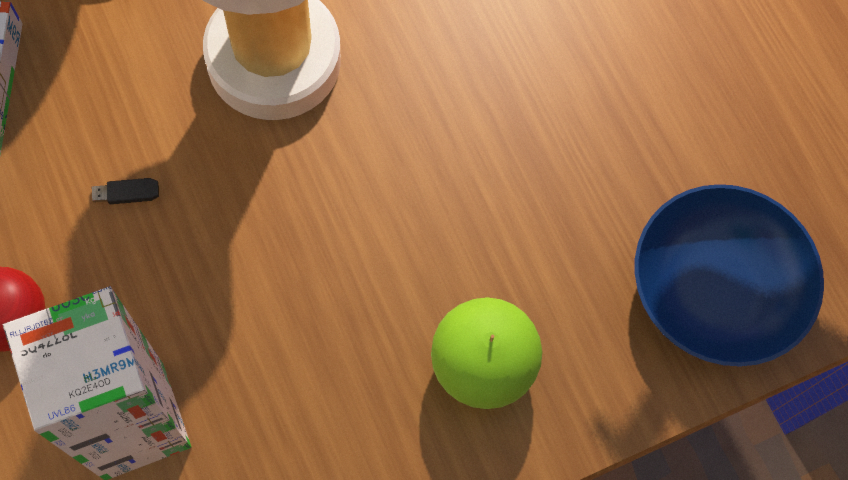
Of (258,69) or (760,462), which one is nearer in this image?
(258,69)

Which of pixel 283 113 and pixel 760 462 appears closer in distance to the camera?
pixel 283 113

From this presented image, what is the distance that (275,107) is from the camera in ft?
3.141

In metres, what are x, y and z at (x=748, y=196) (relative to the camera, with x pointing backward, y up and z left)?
(-0.942, 0.034, -0.251)

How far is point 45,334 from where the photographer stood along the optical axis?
715mm

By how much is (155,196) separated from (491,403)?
1.017ft

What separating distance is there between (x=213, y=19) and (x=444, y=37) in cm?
19.0

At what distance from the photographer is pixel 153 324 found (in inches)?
36.34

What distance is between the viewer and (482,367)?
850 mm

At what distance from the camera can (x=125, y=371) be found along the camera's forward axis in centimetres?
71.0

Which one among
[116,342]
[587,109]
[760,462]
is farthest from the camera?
[760,462]

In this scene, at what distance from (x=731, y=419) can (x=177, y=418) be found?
105.4 cm

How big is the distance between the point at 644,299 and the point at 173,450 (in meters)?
0.362

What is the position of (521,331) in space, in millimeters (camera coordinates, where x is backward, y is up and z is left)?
(-862, -65, -69)

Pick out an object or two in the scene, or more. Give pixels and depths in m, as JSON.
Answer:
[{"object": "bowl", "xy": [729, 275], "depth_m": 0.951}]

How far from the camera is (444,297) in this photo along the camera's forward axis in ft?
3.082

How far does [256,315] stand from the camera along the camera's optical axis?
92.9 cm

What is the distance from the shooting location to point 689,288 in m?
0.946
